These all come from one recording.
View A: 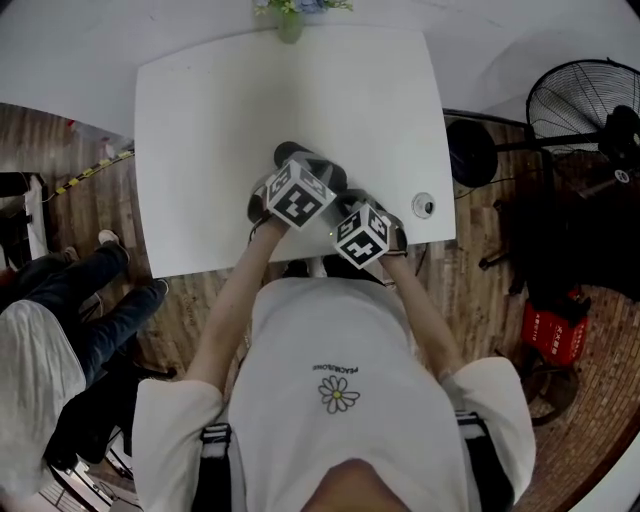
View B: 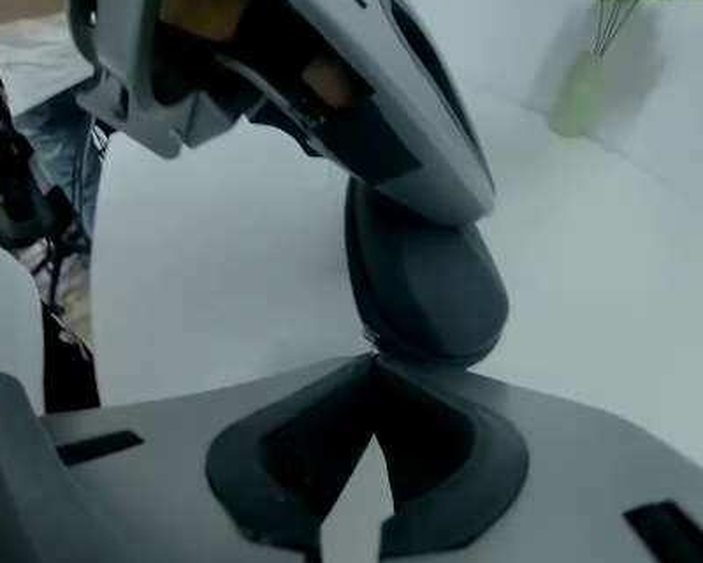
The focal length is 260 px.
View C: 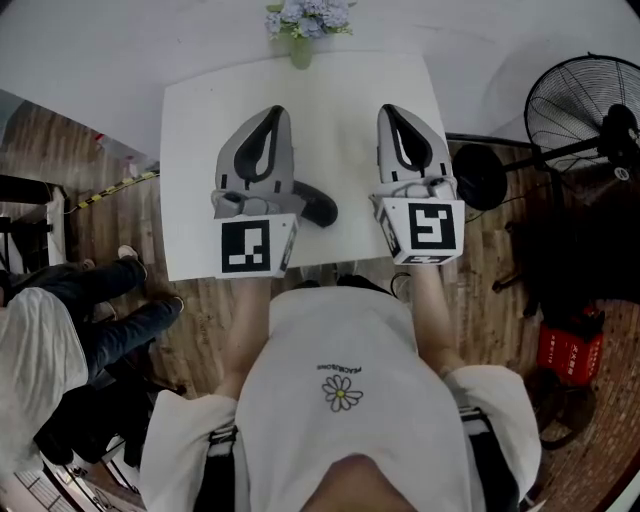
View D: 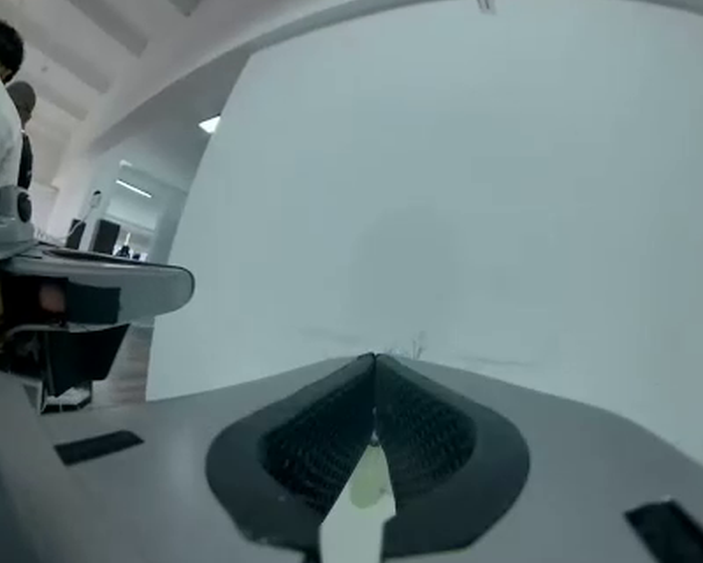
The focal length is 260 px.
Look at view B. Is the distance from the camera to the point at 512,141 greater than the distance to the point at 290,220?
Yes.
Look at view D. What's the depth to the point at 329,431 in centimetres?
8.1 cm.
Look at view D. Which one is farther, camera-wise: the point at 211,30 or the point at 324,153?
The point at 211,30.
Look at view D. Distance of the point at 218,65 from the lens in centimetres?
111.0 cm.
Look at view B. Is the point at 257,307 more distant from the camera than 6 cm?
Yes.
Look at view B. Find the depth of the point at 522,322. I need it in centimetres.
14.0 cm.
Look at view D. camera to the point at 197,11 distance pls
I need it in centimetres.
177.1 cm.
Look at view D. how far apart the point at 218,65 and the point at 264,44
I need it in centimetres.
37.3 cm.
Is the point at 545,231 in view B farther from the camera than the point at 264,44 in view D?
No.
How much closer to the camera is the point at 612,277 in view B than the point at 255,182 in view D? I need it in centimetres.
59.8 cm.
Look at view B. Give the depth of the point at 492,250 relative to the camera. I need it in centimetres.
17.0 cm.
